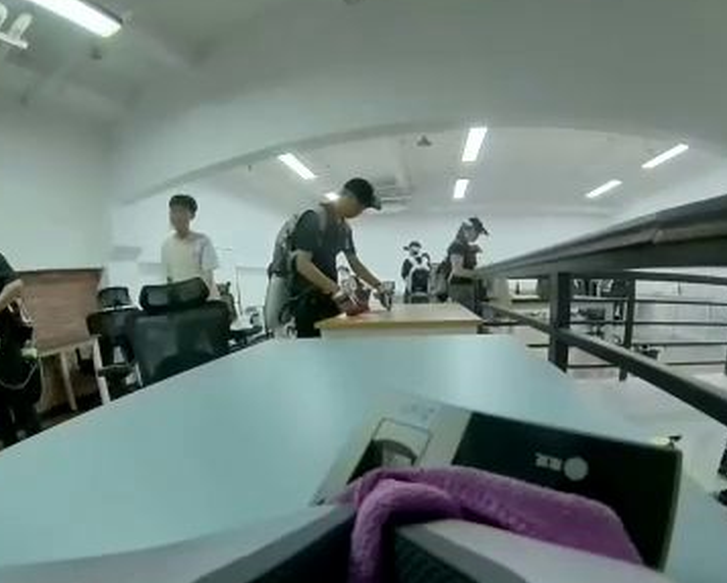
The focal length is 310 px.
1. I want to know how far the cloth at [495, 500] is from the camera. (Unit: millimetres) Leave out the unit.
86
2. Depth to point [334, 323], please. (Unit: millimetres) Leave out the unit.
1568
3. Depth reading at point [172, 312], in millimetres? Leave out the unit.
1399
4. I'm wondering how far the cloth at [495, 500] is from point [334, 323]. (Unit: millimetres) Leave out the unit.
1497
